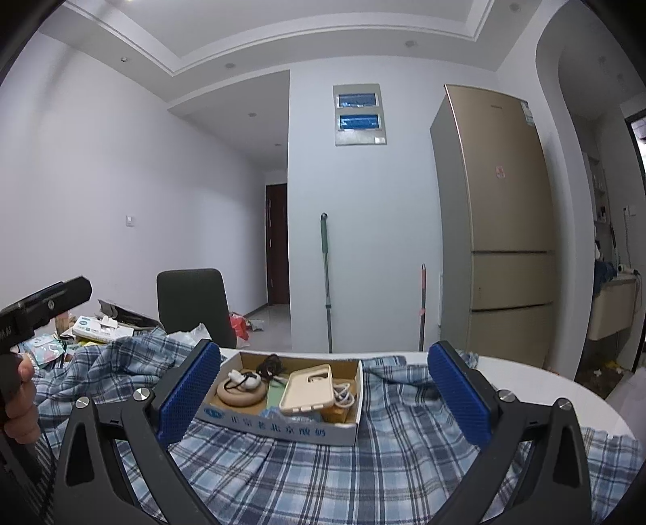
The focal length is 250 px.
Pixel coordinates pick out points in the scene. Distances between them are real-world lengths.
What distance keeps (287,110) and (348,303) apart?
2.045m

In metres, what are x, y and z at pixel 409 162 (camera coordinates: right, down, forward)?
(0.541, -0.661, 1.364)

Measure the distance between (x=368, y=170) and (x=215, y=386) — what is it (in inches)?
55.45

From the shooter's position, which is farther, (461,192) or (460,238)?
(460,238)

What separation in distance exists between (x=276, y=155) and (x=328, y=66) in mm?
2316

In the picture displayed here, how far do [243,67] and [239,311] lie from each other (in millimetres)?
2998

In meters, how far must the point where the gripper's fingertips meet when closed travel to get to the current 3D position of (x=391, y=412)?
0.262

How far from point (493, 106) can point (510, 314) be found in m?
0.993

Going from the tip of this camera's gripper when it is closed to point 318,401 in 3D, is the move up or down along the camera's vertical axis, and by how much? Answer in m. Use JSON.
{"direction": "down", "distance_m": 0.132}

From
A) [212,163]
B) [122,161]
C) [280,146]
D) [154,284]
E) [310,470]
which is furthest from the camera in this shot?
[280,146]

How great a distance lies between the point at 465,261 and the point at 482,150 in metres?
0.515

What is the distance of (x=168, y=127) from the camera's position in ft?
5.779

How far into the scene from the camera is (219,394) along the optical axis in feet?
1.104

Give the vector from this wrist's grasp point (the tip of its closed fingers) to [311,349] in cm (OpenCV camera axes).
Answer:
(-7.0, 47.6, 141.1)

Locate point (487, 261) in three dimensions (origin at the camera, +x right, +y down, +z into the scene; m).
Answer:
(0.695, -0.035, 0.878)

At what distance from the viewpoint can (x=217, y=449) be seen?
226 millimetres

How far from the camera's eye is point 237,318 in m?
2.519

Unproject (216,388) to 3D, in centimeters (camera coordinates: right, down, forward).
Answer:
(-17.6, 19.8, 35.4)

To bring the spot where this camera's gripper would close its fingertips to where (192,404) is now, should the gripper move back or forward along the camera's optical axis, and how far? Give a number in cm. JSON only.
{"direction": "back", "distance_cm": 5.2}

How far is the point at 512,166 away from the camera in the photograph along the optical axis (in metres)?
0.802

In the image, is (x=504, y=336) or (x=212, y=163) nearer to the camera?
(x=504, y=336)

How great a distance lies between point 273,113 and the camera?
7.281 ft

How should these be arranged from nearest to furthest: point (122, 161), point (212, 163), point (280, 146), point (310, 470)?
1. point (310, 470)
2. point (122, 161)
3. point (212, 163)
4. point (280, 146)

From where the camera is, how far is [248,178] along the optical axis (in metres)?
3.589

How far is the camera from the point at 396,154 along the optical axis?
137.5 centimetres

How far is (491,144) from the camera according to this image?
816 mm
